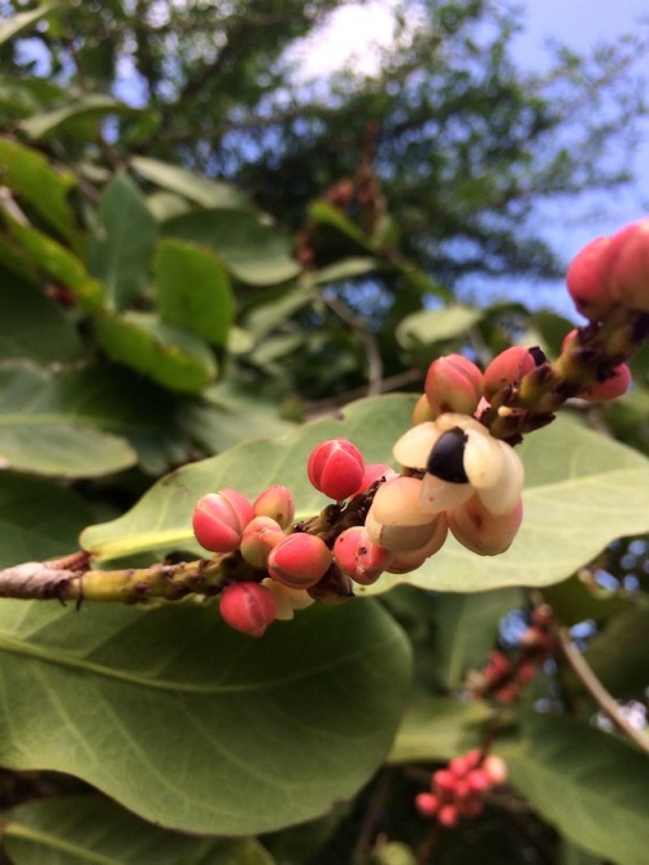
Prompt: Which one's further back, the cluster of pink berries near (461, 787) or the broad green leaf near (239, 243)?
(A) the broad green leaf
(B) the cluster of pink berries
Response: A

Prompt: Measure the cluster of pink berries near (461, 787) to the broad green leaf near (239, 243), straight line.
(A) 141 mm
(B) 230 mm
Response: B

